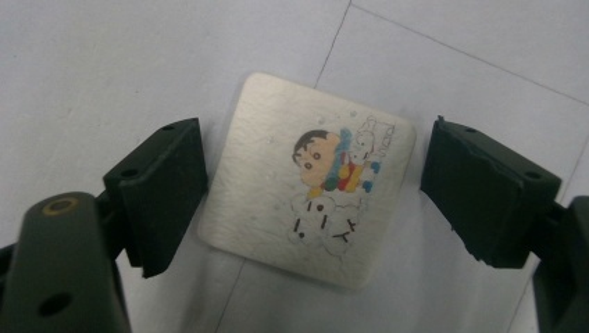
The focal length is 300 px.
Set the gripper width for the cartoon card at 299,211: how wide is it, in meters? The cartoon card at 299,211: about 0.057 meters.
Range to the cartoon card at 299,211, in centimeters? It's roughly 9.5 centimeters from the lens.
